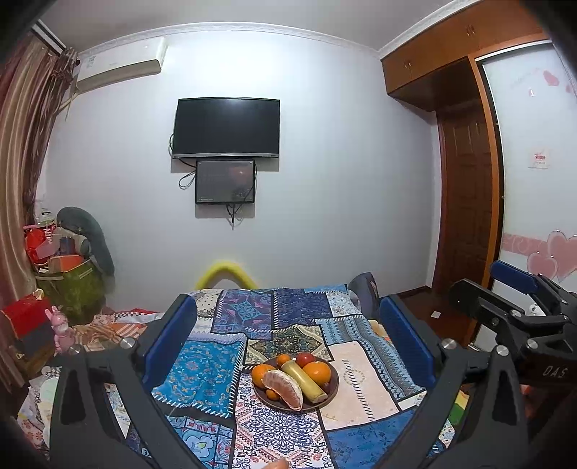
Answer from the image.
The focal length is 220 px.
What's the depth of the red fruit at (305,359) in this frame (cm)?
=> 45.9 cm
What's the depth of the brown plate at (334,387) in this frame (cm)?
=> 38.7 cm
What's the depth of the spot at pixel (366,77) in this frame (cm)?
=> 157.0 cm
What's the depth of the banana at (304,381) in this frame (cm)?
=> 36.5 cm
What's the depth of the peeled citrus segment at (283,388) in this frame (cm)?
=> 35.0 cm
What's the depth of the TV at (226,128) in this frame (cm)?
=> 129.8 cm
